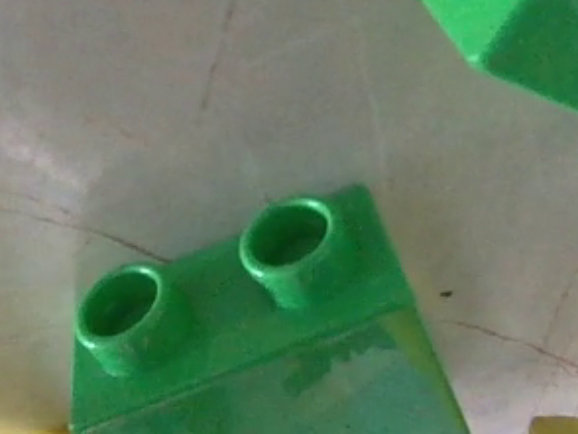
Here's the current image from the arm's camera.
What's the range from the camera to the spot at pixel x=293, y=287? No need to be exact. About 65 mm from the camera.
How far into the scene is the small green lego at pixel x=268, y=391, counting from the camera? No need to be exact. Roughly 68 mm from the viewpoint.
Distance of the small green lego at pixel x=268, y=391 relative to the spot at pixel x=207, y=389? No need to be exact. 5 mm
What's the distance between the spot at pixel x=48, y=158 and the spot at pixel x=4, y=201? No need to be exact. About 6 mm.
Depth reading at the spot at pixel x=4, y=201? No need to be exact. 68 mm, roughly.
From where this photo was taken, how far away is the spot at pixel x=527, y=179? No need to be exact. Depth: 79 mm.
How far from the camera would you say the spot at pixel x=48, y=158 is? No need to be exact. Depth: 66 mm.
